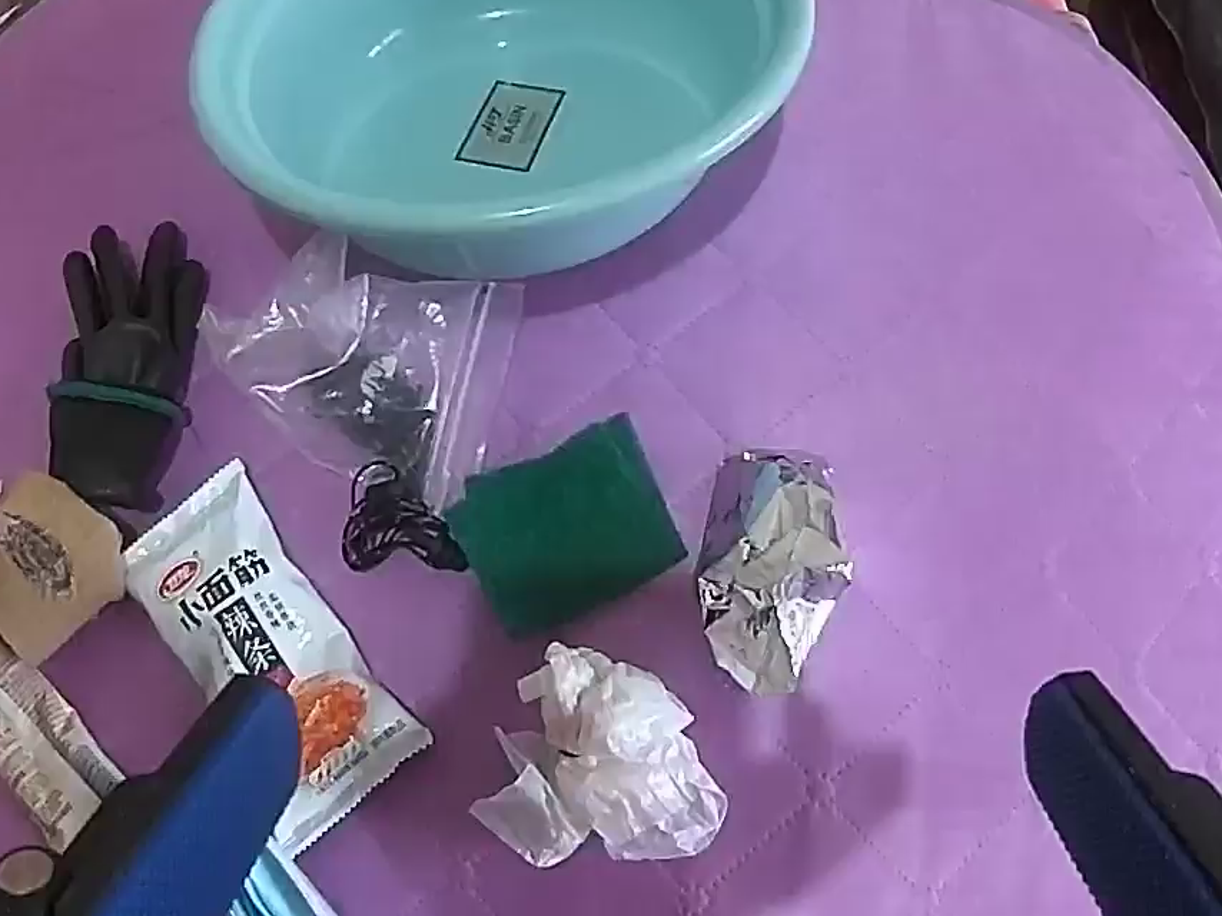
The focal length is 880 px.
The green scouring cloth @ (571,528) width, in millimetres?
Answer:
75
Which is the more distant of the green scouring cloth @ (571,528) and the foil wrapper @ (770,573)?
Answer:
green scouring cloth
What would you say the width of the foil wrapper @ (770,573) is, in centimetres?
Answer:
5
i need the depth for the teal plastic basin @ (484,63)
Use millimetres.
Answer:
439
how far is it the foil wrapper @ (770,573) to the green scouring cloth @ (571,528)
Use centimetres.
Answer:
8
